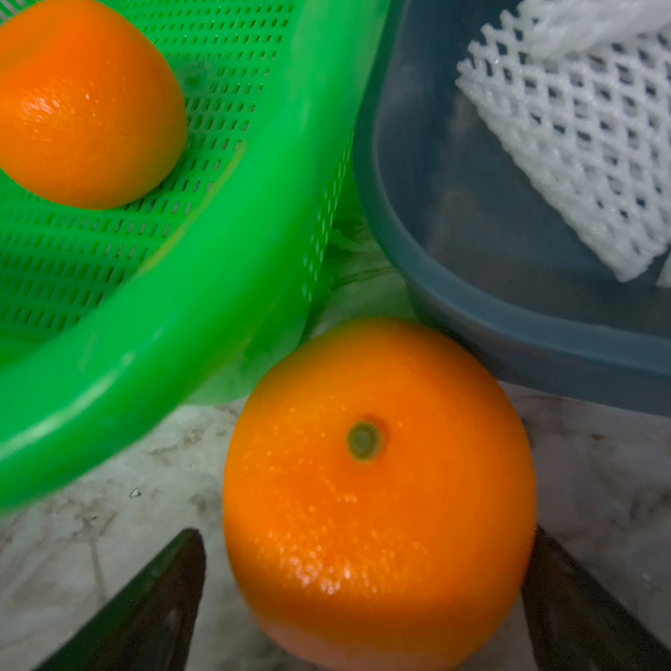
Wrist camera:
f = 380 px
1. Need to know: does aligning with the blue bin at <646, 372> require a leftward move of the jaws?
no
